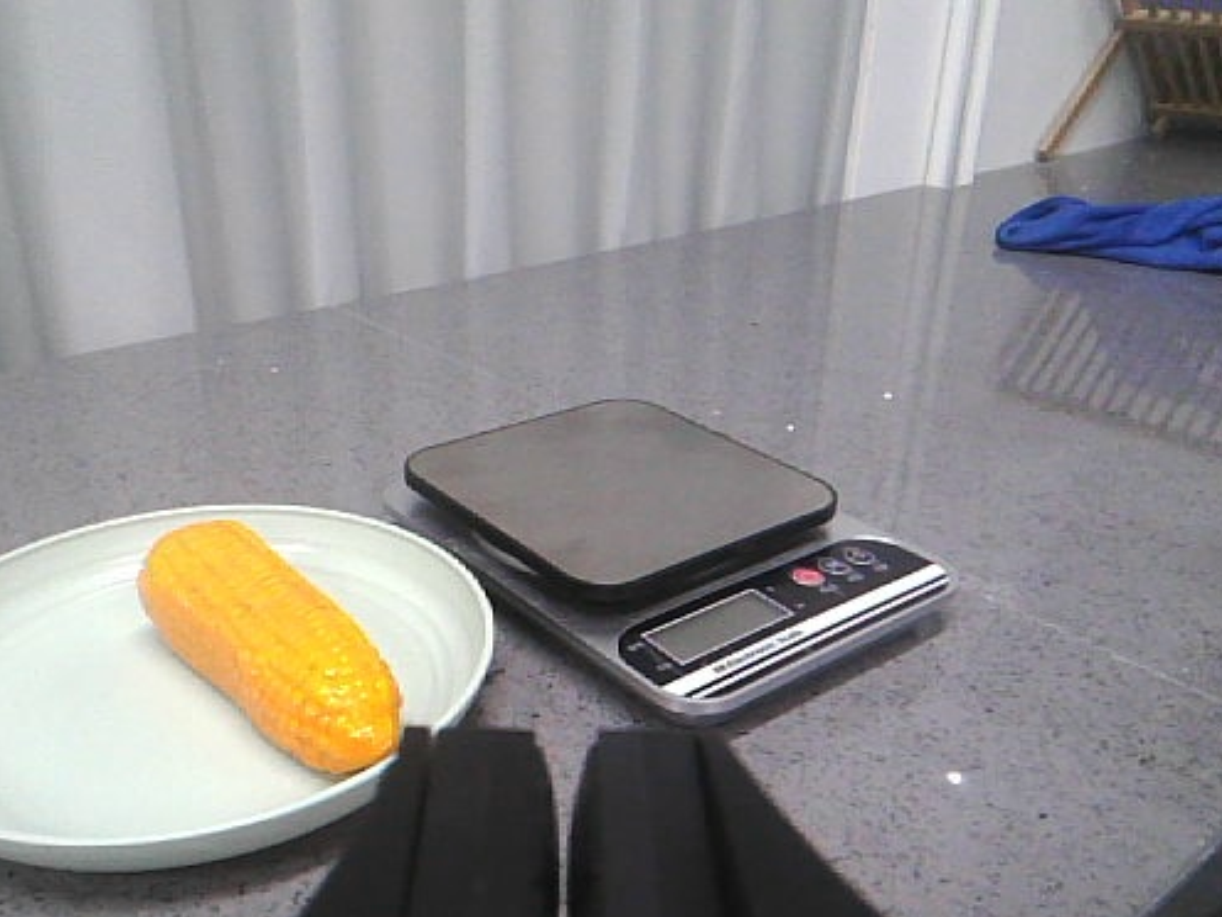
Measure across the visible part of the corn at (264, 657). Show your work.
Physical size ≈ 4.4 cm
Edges: (230, 695), (324, 592)
Size in pixels = sqrt((324 - 230)^2 + (695 - 592)^2) = 139 px
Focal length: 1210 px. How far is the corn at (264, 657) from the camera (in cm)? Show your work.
Distance from the camera = focal length * physical size / size in pixels = 1210 * 4.4 / 139 = 38.3 cm
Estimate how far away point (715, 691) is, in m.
0.389
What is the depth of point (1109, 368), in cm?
71.6
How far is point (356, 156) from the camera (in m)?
0.795
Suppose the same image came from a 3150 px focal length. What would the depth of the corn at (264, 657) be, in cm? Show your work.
Distance from the camera = focal length * physical size / size in pixels = 3150 * 4.4 / 139 = 99.7 cm
